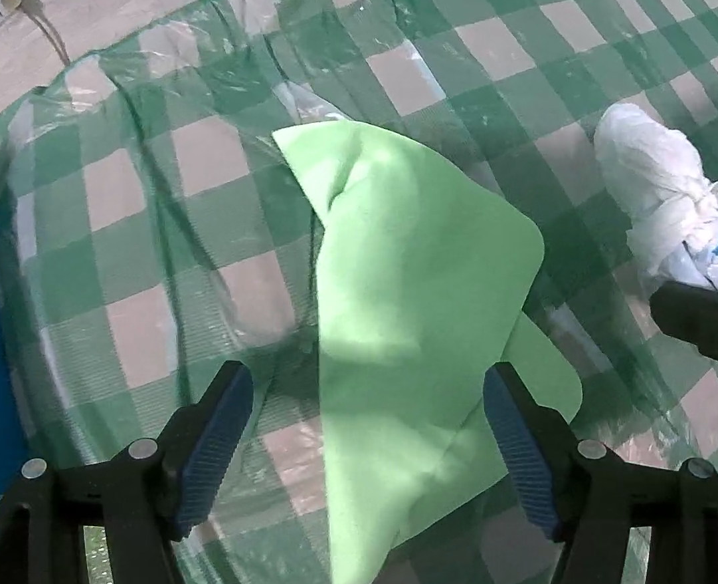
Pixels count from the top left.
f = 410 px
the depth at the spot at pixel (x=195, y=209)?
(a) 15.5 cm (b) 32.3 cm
(a)
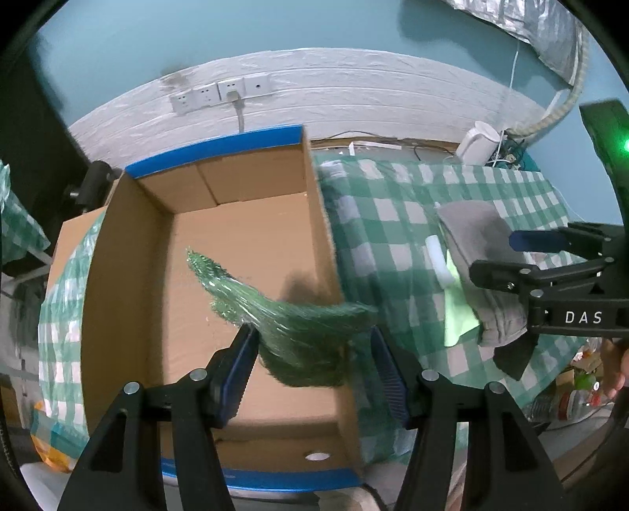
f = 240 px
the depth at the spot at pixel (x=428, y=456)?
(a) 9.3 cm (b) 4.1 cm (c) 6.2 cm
(b)
